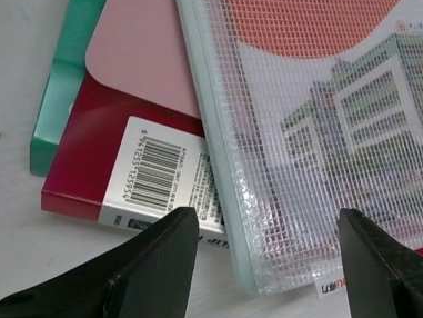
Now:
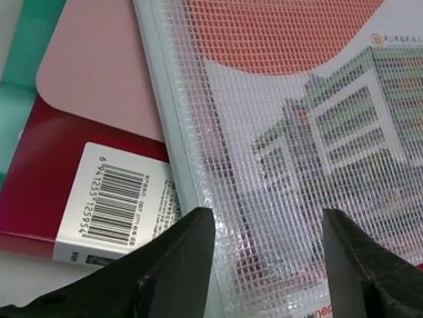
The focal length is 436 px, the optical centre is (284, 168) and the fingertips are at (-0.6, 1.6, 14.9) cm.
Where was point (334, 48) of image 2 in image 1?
[360, 34]
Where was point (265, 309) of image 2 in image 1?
[291, 275]
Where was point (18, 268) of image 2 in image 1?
[66, 231]
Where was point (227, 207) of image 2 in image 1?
[257, 180]
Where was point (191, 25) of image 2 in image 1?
[226, 9]
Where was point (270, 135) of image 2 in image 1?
[298, 114]
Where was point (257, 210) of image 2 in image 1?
[284, 184]
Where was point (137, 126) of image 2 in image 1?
[175, 102]
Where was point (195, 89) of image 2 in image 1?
[229, 69]
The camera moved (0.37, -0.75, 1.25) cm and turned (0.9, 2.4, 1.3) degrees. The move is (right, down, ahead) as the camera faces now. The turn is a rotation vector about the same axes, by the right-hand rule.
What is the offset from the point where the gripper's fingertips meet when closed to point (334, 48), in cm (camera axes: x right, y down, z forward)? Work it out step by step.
Same point in image 1: (360, 34)
Lens distortion: small
With the camera's turn undone = (360, 34) rotated by (-0.9, -2.4, -1.3) degrees = (338, 41)
Shift in y = 41 - 48 = -7 px, too small to triangulate
Depth ~ 23.4 cm
Right of the camera = (x - centre x) * depth / focal length = (334 - 284) * 23.4 / 436 = 2.7 cm
Down from the camera = (y - centre y) * depth / focal length = (48 - 168) * 23.4 / 436 = -6.4 cm
From the fingertips = (right, down, depth) - fingertips = (2.7, -6.4, 23.4) - (-0.6, 1.6, 14.9) = (3.3, -8.0, 8.5) cm
Between the fingers? no
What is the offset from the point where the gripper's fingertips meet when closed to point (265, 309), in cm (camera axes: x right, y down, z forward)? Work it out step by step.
Same point in image 1: (291, 275)
Lens distortion: small
With the camera's turn undone = (291, 275) rotated by (-0.9, -2.4, -1.3) degrees = (275, 282)
Shift in y = 282 - 309 = -27 px
Pixels from centre = 282 - 168 = 114 px
Depth = (focal length * move down - pixels from centre * move ahead) / shift = (436 * (-0.75) - 114 * 1.25) / (-27) = (-327 - 142.5) / (-27) = -469.5 / (-27) = 17.4 cm
Right of the camera = (x - centre x) * depth / focal length = (265 - 284) * 17.4 / 436 = -0.8 cm
Down from the camera = (y - centre y) * depth / focal length = (309 - 168) * 17.4 / 436 = 5.6 cm
From the fingertips = (right, down, depth) - fingertips = (-0.8, 5.6, 17.4) - (-0.6, 1.6, 14.9) = (-0.2, 4.0, 2.5) cm
Between the fingers? no
